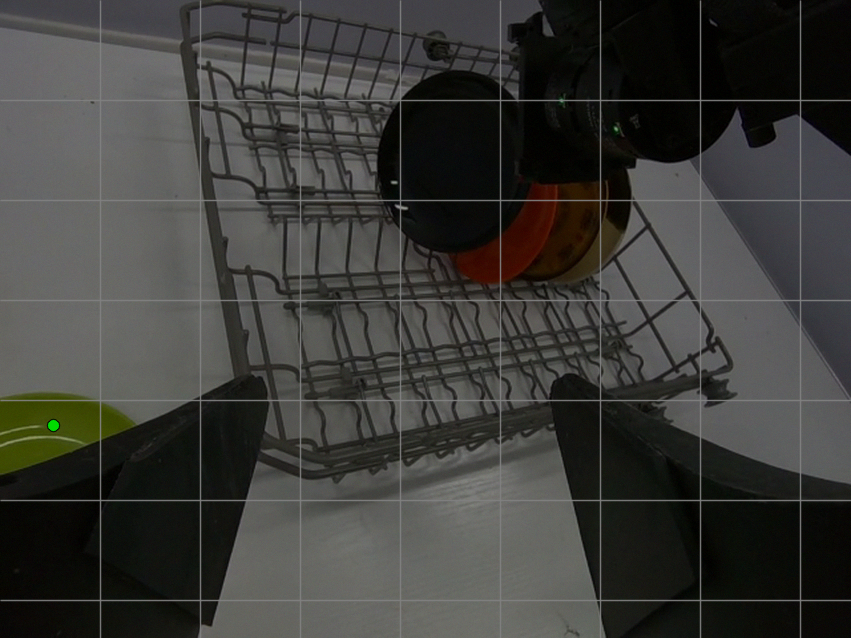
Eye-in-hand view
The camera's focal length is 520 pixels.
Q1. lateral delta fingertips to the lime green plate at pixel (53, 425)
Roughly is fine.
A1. 233 mm to the left.

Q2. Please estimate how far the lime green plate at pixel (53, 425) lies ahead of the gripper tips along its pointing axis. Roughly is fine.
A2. About 76 mm.

